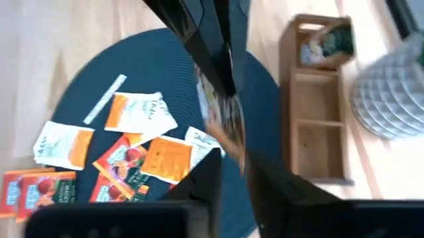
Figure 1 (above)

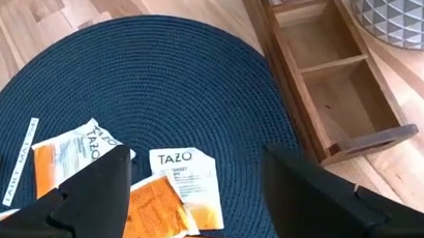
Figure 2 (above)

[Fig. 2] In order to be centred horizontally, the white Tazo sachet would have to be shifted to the right.
